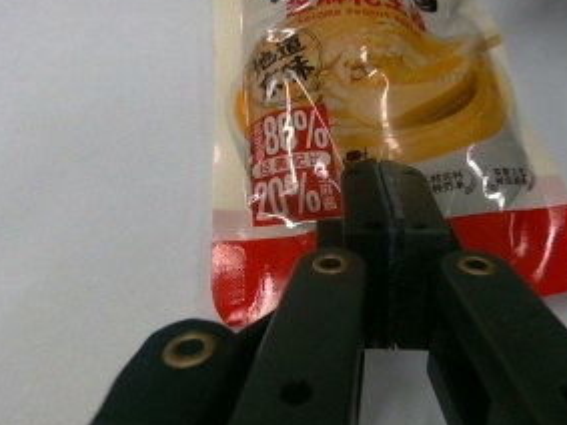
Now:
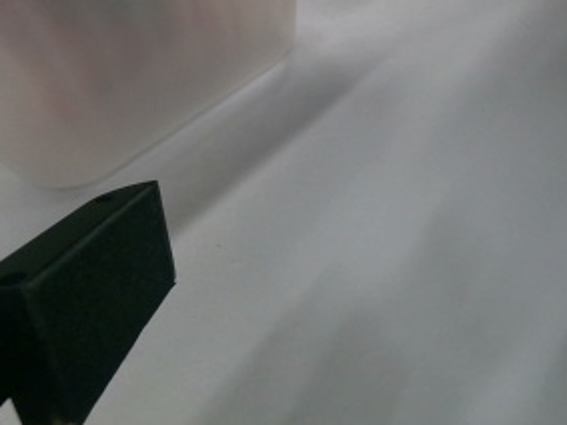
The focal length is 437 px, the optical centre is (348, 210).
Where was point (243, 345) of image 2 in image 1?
out of view
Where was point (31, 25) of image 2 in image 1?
out of view
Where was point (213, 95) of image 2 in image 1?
out of view
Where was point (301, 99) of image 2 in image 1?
out of view
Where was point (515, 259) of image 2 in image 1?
out of view
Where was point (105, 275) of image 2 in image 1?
on the gripper
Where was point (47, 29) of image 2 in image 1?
out of view
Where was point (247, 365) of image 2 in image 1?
out of view
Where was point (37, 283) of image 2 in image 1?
on the gripper
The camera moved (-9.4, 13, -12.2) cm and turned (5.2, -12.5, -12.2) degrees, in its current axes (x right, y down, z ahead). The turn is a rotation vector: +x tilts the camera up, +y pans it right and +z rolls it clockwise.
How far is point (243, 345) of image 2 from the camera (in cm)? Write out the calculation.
In image 1: out of view, so can't triangulate
Depth ≈ 13.9 cm
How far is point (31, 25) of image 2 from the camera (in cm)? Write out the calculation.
In image 1: out of view, so can't triangulate
Depth ≈ 11.2 cm
